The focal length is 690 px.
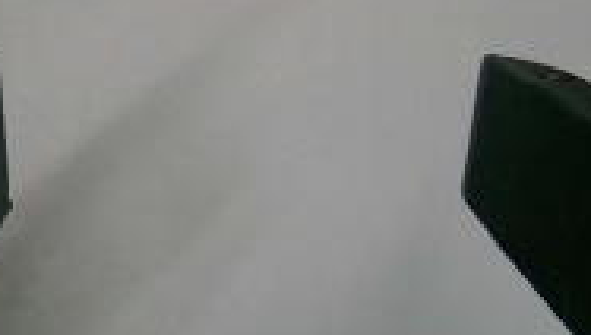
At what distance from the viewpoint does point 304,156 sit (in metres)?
0.16

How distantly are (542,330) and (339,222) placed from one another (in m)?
0.05

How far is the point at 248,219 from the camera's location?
0.15 metres

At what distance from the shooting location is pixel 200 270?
138 mm

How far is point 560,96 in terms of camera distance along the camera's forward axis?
9.1 cm

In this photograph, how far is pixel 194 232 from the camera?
0.460ft

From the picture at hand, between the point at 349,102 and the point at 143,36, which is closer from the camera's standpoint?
the point at 143,36

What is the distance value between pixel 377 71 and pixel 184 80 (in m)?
0.06

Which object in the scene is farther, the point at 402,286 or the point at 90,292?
the point at 402,286

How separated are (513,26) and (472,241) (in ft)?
0.26

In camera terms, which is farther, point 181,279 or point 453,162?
point 453,162

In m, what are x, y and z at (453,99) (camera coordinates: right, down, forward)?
(0.041, -0.019, 0.192)

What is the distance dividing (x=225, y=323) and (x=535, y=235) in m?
0.06

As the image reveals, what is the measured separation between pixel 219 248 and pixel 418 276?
4.7 centimetres

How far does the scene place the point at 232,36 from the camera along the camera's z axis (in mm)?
166

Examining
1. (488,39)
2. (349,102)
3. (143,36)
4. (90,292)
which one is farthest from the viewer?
(488,39)

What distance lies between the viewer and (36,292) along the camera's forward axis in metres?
0.12

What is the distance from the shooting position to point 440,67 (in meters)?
0.20

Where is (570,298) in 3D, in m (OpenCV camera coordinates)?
(0.032, 0.015, 0.091)

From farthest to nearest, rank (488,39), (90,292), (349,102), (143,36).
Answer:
1. (488,39)
2. (349,102)
3. (143,36)
4. (90,292)

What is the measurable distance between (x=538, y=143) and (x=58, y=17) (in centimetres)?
10.2

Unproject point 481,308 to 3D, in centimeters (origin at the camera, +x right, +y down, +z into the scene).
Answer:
(4.0, 3.1, 16.7)

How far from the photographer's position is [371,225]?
162 mm
